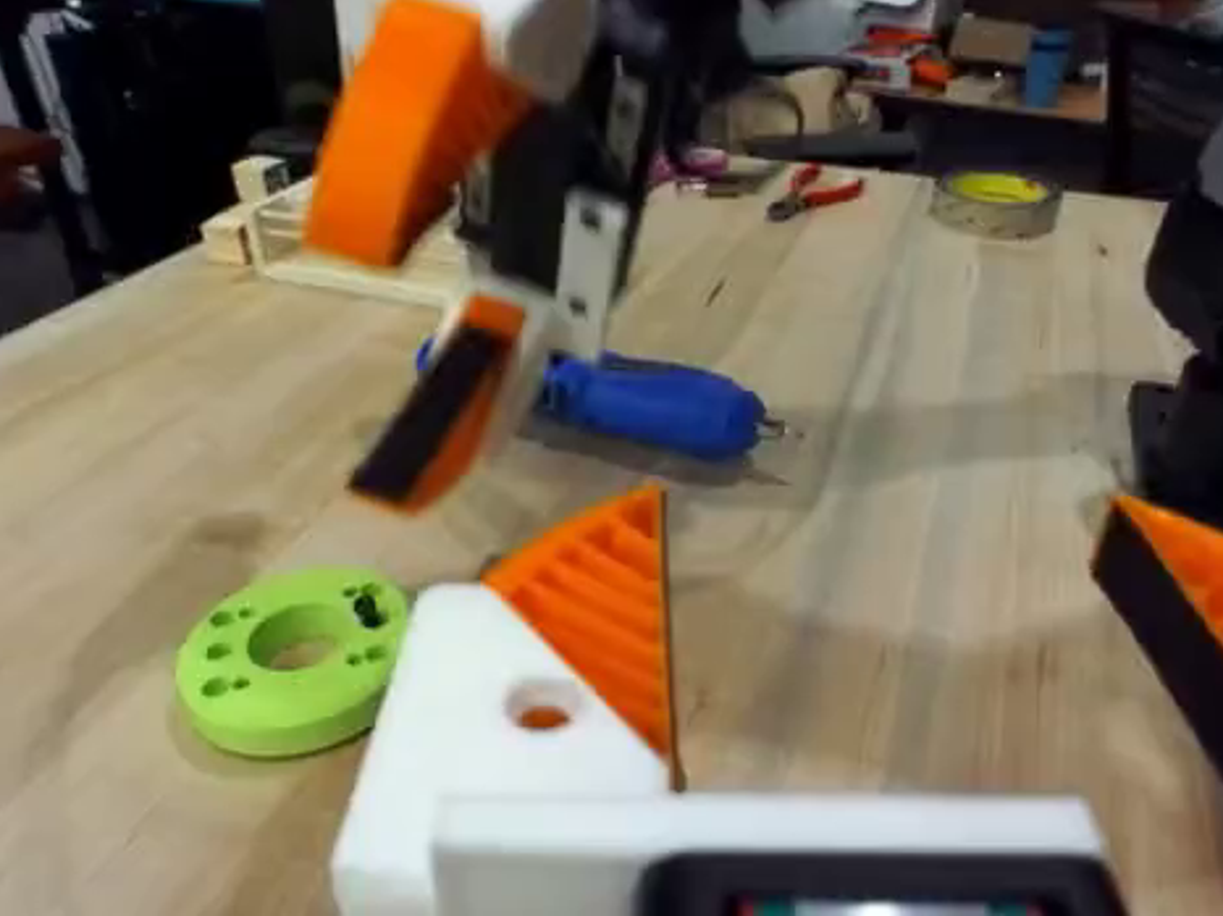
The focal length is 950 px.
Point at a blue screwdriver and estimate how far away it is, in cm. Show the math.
Position in the image: (631, 400)
Endpoints: (650, 445), (671, 364)
Apparent span = √((671 - 650)² + (445 - 364)²) = 84 px
Actual span ≈ 4.4 cm
Distance = focal length · actual span / apparent span = 950 · 4.4 / 84 = 49.8 cm
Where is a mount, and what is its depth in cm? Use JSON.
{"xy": [234, 686], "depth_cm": 35.1}
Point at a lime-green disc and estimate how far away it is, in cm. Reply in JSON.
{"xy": [297, 660], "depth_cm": 38.3}
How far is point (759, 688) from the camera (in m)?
0.377
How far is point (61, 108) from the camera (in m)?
2.358
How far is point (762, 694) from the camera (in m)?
0.374
